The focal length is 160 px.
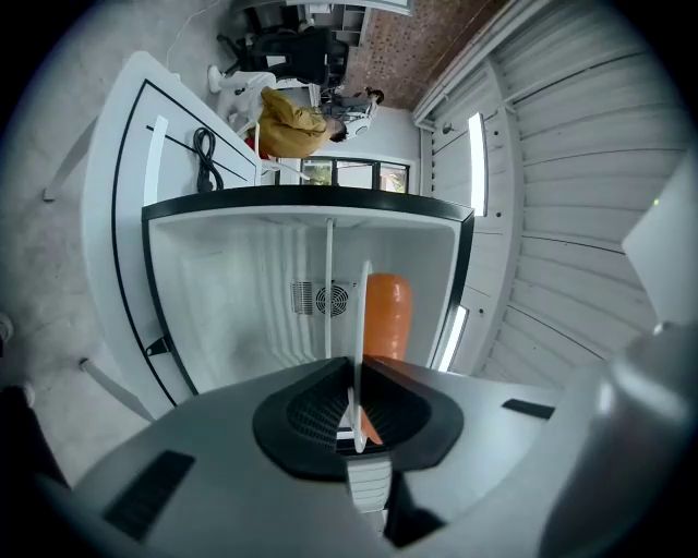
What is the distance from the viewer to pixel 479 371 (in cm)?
165.4

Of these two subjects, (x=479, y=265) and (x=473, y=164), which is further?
(x=479, y=265)

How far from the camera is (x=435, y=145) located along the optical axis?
2.431 m

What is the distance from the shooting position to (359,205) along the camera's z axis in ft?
0.527

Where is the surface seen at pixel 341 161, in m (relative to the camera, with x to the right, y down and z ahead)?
(-0.197, -2.313, 2.872)

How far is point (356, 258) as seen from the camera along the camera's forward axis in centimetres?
36.6

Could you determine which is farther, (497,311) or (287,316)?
(497,311)

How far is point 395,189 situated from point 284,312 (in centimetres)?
351.2

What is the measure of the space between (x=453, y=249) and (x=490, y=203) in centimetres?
224.6

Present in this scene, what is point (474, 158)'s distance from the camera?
4.205 ft

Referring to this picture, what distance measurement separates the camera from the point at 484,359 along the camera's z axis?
5.234 feet

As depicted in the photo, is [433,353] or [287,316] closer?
[433,353]

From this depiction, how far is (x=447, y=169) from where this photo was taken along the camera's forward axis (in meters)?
2.258

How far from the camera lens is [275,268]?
0.358 metres

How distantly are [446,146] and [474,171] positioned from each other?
1.437 metres

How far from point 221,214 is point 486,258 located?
238.2 centimetres

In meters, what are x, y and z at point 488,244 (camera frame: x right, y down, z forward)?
(1.667, -0.407, 1.659)

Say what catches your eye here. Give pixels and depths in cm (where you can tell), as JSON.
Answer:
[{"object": "sausage", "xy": [386, 315], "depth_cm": 11.6}, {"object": "plate", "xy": [361, 315]}]
